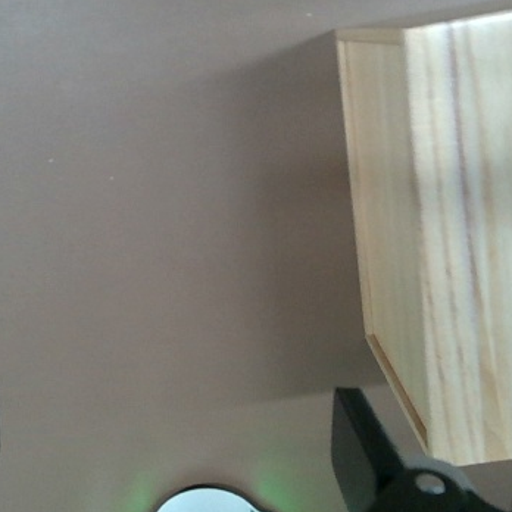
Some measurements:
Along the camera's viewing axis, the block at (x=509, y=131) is fifteen inches out.
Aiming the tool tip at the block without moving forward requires eight inches right and four inches up.
